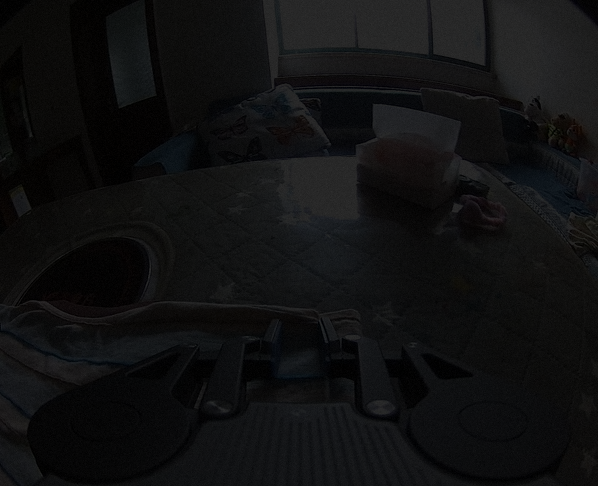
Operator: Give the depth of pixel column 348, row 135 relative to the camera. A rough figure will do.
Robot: Estimated at 159 cm.
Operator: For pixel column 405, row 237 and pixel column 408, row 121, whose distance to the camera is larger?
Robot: Pixel column 408, row 121 lies farther out.
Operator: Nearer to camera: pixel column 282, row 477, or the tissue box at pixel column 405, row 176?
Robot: The closer one is pixel column 282, row 477.
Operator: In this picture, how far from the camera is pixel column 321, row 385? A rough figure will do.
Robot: Roughly 12 cm from the viewpoint.
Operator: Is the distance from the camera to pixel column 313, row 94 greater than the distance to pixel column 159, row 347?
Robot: yep
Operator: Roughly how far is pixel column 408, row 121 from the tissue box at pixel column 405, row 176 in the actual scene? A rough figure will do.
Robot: ~8 cm
